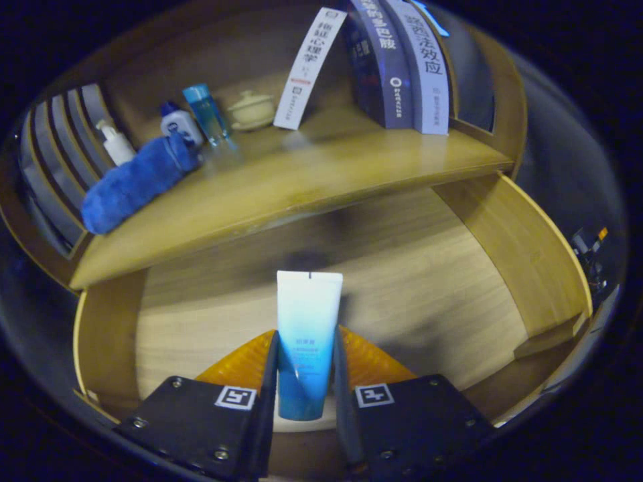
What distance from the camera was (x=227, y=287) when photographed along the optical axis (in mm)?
243

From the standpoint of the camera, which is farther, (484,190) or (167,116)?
(167,116)

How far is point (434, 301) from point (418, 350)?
6.1 centimetres

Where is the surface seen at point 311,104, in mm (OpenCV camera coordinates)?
(-15, -313, 358)

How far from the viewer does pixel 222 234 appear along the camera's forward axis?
14.4 cm

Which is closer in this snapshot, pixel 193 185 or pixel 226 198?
pixel 226 198

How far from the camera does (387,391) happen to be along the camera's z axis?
60 millimetres

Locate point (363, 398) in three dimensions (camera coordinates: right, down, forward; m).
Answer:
(0.016, 0.064, 0.058)

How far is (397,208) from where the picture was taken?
0.969ft

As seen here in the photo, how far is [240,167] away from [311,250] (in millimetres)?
138

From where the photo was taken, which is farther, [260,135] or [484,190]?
[260,135]

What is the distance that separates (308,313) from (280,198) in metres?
0.09

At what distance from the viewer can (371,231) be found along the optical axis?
27.4 cm

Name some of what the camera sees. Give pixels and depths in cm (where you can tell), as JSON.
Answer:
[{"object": "open wooden drawer", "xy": [424, 281], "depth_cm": 21.6}, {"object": "blue cap", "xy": [169, 108], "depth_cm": 24.0}, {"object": "clear blue bottle", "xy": [206, 112]}, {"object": "white pump bottle", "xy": [115, 142]}, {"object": "white-to-blue tube", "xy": [307, 335], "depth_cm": 12.3}, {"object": "rolled blue towel", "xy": [133, 184], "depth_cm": 17.0}]

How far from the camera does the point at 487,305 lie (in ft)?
0.59

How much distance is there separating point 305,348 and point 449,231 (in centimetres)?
24.1

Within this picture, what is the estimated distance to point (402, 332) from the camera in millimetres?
183

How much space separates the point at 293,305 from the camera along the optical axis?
124 millimetres
